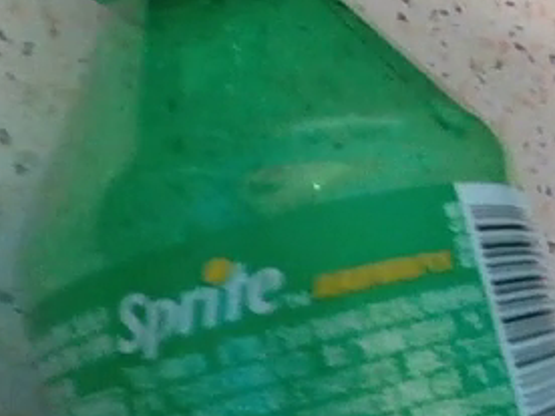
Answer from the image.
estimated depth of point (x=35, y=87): 13 cm
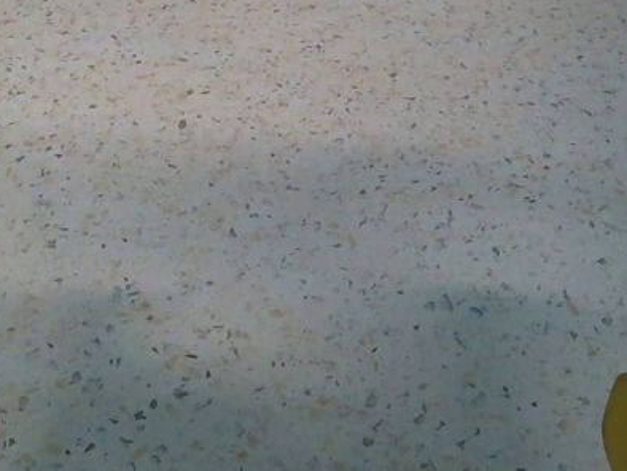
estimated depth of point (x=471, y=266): 21 cm
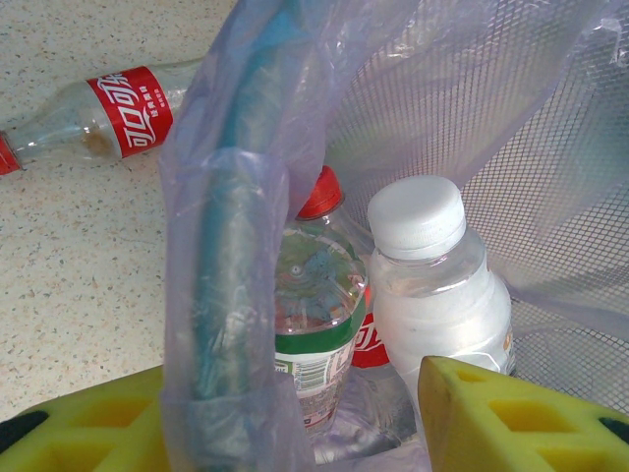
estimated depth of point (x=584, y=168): 20 cm
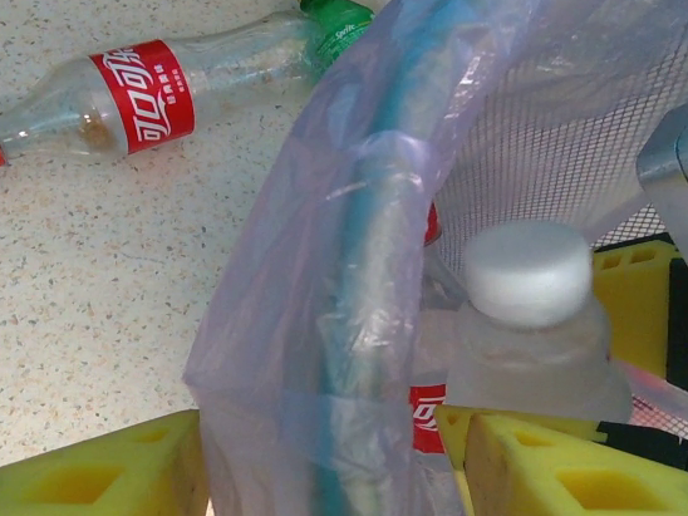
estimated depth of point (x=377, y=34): 8 cm
